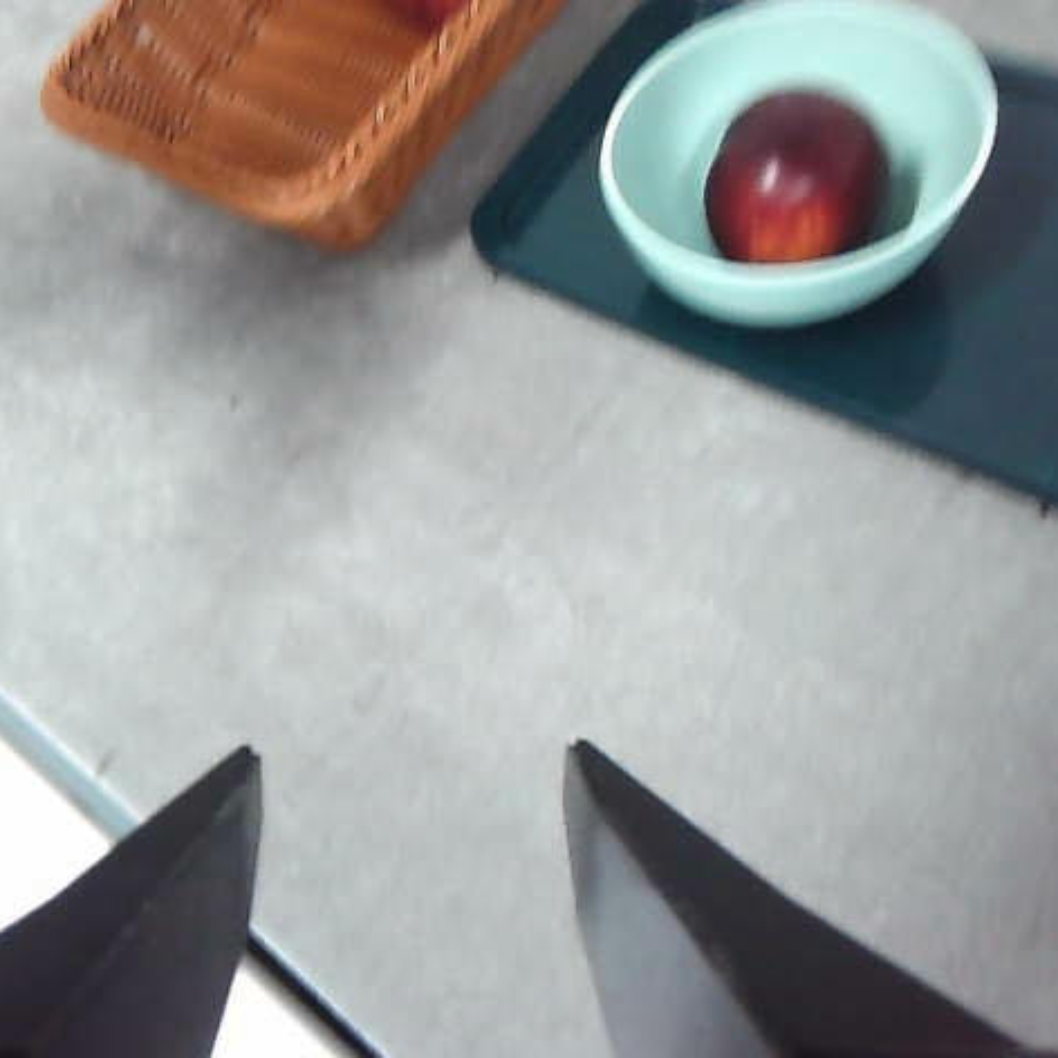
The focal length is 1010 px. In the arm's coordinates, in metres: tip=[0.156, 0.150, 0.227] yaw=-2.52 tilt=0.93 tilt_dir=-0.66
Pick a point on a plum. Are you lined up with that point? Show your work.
Plum: at (794, 178)
Spot straight below the gripper: (656, 964)
Error right in the picture ≈ 0.077 m
Error up in the picture ≈ 0.226 m
Picture right, in the arm's axes = (cos(yaw), sin(yaw)) = (cos(-2.52), sin(-2.52)) = (-0.813, -0.582)
Picture up, in the arm's axes = (-sin(yaw), cos(yaw)) = (0.582, -0.813)
Move = error right × picture right + error up × picture up = 0.077 × (-0.813, -0.582) + 0.226 × (0.582, -0.813) = (0.069, -0.229) m
New position = tip + move = (0.156, 0.150) + (0.069, -0.229) = (0.225, -0.079) m
Length of the move = √(0.069² + (-0.229)²) = 0.239 m
Lined up (within 0.02 m)? 0.239 ≥ 0.02, so no
